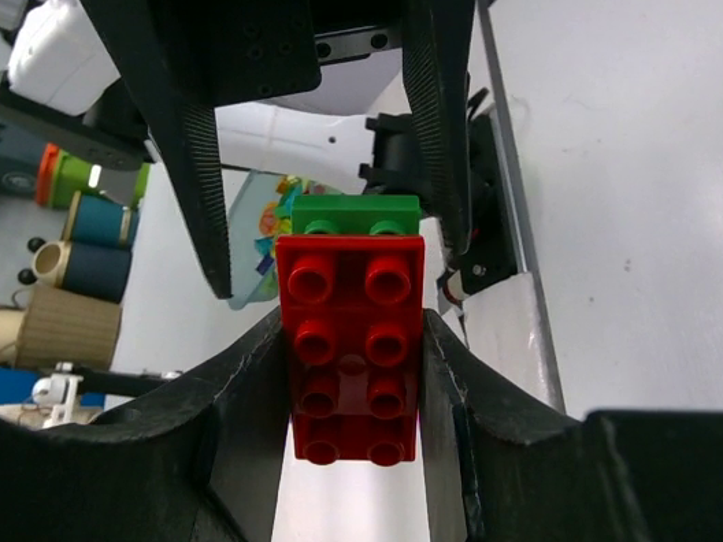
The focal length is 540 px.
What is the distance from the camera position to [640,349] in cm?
38.6

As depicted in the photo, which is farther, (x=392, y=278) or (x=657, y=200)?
(x=657, y=200)

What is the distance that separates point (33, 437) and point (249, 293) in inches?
37.90

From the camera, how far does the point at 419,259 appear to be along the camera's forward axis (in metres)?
0.118

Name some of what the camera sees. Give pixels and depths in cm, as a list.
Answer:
- red lego (352, 346): 12.6 cm
- green lego (355, 214): 13.1 cm

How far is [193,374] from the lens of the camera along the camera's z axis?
0.309ft

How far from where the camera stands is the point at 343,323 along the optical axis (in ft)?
0.404

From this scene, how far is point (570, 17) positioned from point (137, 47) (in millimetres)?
508

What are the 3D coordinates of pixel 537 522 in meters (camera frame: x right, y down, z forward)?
(0.015, 0.022, 0.046)

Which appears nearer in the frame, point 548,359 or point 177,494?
point 177,494

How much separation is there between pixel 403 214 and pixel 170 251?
1951 millimetres

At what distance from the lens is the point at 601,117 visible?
1.504 feet

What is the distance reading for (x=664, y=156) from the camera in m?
0.397

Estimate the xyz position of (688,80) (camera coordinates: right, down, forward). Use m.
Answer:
(0.248, -0.145, 0.391)

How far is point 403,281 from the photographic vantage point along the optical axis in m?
0.115

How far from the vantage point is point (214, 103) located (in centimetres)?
18.4

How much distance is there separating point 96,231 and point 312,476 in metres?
1.905

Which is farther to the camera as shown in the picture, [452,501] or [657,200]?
[657,200]
